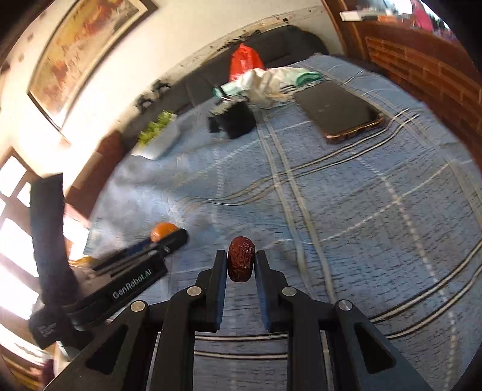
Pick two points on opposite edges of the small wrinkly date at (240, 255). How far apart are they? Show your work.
True span ≈ 3.0 cm
Edge pixels: (238, 282), (243, 236)
Span in the image = √((243 − 238)² + (282 − 236)²) = 46 px
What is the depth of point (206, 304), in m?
0.07
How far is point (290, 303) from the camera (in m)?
0.07
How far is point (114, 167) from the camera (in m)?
1.40
